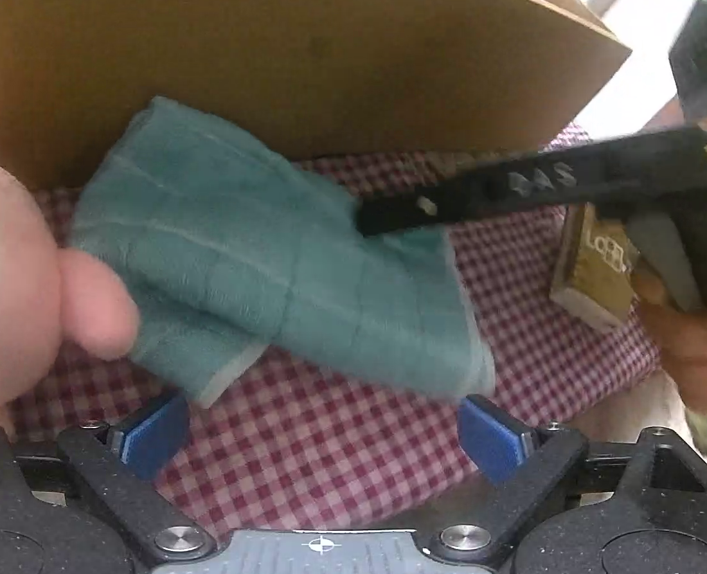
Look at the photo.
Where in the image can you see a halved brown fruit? No halved brown fruit visible.
For this image, determine the depth of the cardboard box @ column 226, row 56. Roughly is fine. Don't use digits. Six inches.
